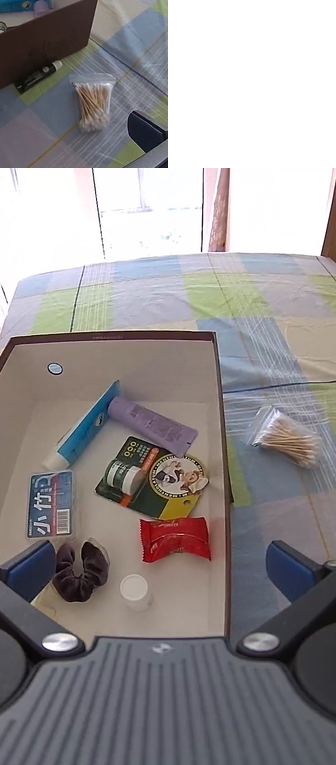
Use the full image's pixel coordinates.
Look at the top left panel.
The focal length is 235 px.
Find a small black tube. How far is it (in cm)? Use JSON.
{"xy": [38, 76], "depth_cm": 37.0}
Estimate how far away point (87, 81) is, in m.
0.37
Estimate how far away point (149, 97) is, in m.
0.36
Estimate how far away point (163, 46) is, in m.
0.42
